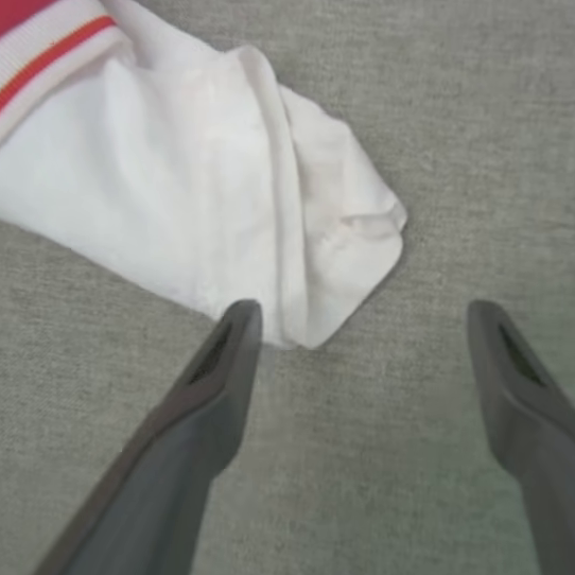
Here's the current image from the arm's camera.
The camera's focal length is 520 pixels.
Prompt: In this image, is the white sleeve narrower than 4 centimeters?
Response: no

Prompt: What's the biggest dimension of the white sleeve?
Response: 9.1 centimeters

Prompt: At what distance from the camera does the white sleeve appear?
Response: 12.2 centimeters

